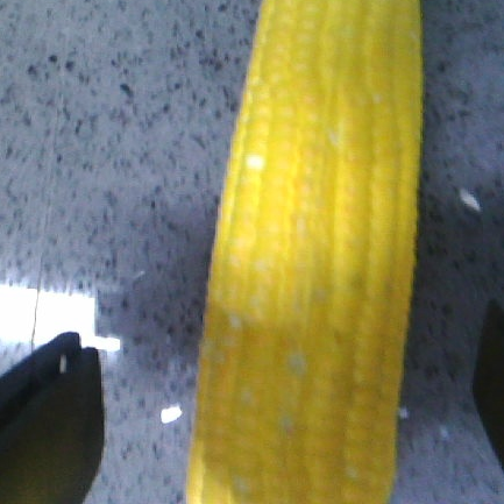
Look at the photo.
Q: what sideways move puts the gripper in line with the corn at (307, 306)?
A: 4 mm right
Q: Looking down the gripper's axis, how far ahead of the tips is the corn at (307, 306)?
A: 12 mm
